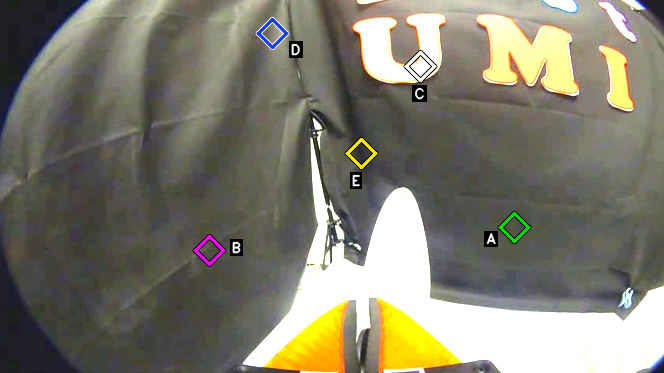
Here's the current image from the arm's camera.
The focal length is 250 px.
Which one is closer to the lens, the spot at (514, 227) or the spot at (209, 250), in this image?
The spot at (209, 250)
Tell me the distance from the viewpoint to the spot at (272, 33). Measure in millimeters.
About 885 millimeters
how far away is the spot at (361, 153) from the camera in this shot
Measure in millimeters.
About 1211 millimeters
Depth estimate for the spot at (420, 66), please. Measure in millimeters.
About 832 millimeters
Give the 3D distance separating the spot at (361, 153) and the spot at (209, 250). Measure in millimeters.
About 838 millimeters
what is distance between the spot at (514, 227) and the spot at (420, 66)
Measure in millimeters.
About 863 millimeters
